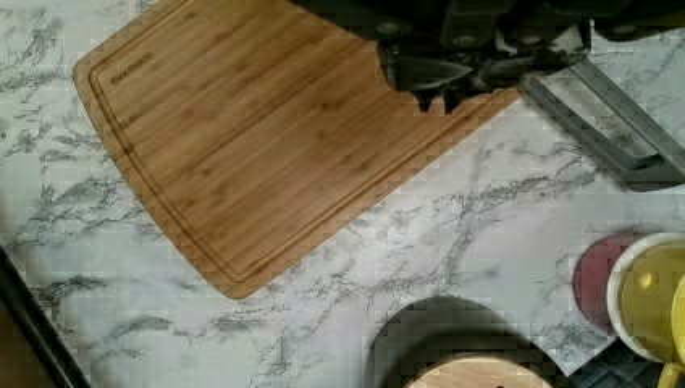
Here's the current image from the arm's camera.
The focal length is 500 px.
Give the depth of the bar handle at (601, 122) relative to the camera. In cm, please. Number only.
51.4
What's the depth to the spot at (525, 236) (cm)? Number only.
51.0
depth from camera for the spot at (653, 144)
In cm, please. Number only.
42.7
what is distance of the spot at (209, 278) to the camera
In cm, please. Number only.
50.2
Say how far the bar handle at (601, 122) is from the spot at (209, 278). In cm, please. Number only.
43.0
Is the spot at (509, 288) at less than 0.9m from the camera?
Yes
